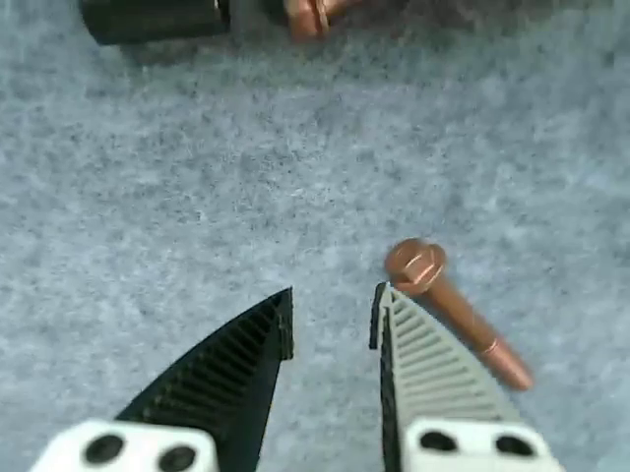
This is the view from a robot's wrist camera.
point (126,361) distance from lens - 0.161m
point (567,63) camera depth - 0.124m
point (518,174) z-depth - 0.137m
point (351,236) to point (325,336) straight line - 0.040m
